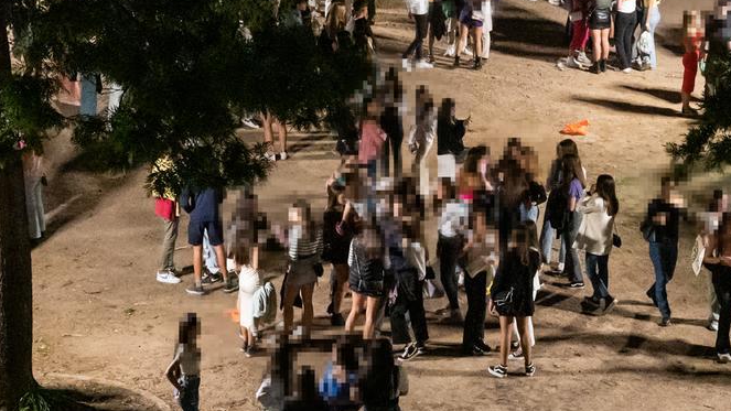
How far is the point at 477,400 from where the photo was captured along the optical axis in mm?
13743

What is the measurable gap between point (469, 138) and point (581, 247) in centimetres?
562

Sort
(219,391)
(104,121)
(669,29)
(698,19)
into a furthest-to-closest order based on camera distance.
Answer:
(669,29)
(698,19)
(219,391)
(104,121)

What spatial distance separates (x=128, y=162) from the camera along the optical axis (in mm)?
10983

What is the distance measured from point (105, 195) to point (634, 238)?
7.59 meters

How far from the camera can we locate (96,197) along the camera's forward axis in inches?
776

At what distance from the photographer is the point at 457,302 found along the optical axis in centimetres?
1554

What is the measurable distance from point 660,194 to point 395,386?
5.76 metres

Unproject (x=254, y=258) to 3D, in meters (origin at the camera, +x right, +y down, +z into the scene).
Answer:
(-1.17, 0.56, 14.21)

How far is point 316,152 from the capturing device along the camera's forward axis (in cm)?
2070

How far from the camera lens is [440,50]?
82.0 ft

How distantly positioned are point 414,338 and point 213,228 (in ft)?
9.35

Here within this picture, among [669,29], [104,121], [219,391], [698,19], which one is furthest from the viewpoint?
[669,29]

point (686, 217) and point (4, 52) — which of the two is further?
point (686, 217)

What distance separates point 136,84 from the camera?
10.6 metres

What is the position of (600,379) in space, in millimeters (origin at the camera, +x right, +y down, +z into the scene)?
(2487, 1845, 14332)

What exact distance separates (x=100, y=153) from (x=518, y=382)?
538 centimetres

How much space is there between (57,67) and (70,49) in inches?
13.0

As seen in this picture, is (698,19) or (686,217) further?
(698,19)

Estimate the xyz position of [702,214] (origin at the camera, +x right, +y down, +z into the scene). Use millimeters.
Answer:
(3662, 96, 14731)

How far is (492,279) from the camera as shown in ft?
49.8

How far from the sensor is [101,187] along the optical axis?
2005cm

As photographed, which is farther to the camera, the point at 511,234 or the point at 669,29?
the point at 669,29
